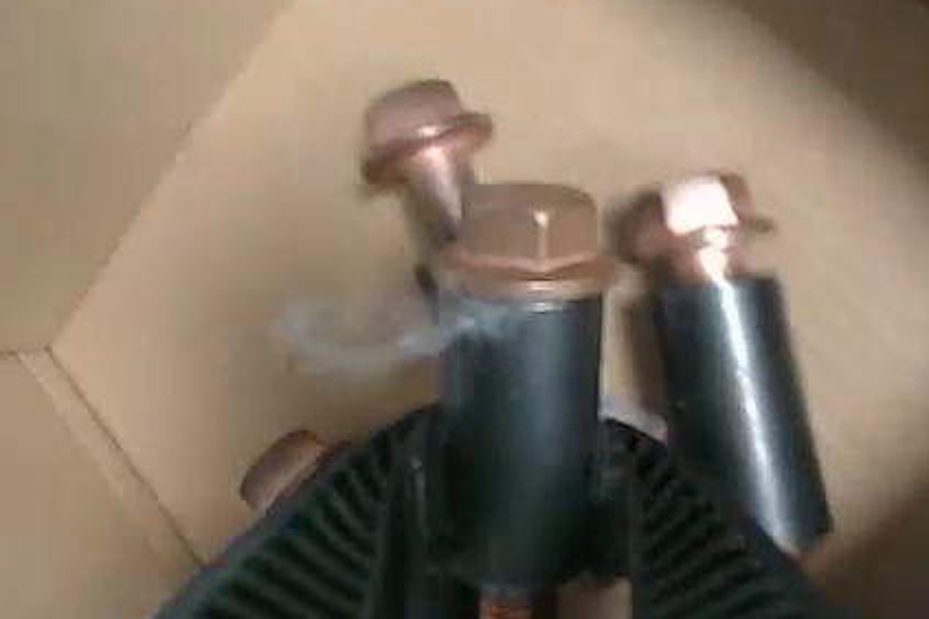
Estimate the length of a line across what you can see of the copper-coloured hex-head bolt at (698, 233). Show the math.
Physical size ≈ 1.4 cm
Edges: (698, 174), (698, 282)
Apparent size = 282 - 174 = 108 px
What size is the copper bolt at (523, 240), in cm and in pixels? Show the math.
Physical size ≈ 1.6 cm
Edges: (460, 240), (600, 240)
Apparent size = 600 - 460 = 140 px
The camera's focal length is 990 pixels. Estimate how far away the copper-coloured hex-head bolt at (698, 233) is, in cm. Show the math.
Distance = focal length · physical size / apparent size = 990 · 1.4 / 108 = 12.8 cm
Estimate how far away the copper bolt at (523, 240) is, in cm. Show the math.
Distance = focal length · physical size / apparent size = 990 · 1.6 / 140 = 11.3 cm
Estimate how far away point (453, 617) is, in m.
0.13
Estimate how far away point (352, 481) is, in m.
0.11
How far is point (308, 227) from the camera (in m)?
0.17
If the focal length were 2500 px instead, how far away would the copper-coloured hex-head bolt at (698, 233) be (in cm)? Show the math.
Distance = focal length · physical size / apparent size = 2500 · 1.4 / 108 = 32.4 cm
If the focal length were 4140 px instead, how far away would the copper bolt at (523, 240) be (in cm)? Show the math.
Distance = focal length · physical size / apparent size = 4140 · 1.6 / 140 = 47.3 cm
